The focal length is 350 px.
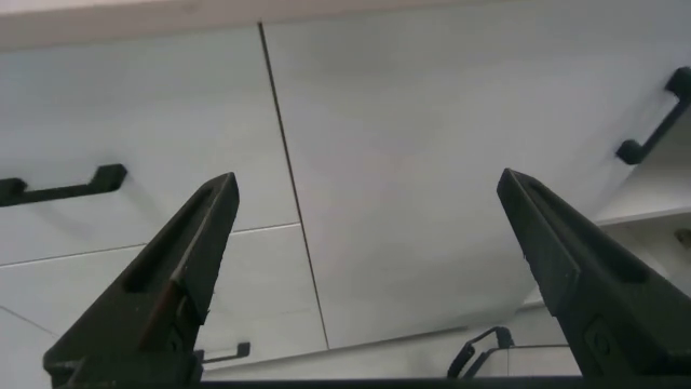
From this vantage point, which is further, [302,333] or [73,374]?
[302,333]

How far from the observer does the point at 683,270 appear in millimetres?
726

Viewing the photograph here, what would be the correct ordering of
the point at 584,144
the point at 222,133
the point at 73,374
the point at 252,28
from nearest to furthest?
the point at 73,374 < the point at 252,28 < the point at 222,133 < the point at 584,144

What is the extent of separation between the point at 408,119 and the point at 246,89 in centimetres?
12.8

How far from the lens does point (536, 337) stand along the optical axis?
0.803 m

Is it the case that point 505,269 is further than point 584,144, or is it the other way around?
point 505,269

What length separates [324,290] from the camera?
0.502 meters

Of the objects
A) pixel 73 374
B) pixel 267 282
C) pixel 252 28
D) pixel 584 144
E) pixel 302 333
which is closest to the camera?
pixel 73 374

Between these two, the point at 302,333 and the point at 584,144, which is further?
the point at 302,333

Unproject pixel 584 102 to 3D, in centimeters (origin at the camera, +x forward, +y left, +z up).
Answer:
(30.9, -21.6, 8.5)

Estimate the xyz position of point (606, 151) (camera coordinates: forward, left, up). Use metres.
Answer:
(0.373, -0.283, 0.050)

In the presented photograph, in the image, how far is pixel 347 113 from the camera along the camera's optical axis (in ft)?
0.888

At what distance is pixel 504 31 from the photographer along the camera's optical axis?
0.239 m

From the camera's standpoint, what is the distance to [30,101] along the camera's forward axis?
0.722 ft

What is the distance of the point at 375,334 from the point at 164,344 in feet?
2.210

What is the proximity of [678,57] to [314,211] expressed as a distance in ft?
1.122

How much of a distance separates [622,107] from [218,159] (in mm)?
367

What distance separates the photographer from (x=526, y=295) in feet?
2.248

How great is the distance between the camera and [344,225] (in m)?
0.388

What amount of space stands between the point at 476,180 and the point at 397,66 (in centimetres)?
17.7

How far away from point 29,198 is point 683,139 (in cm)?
97.1

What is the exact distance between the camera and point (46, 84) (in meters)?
0.214

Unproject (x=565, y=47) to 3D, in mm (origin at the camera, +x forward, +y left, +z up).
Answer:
(258, -165, 112)
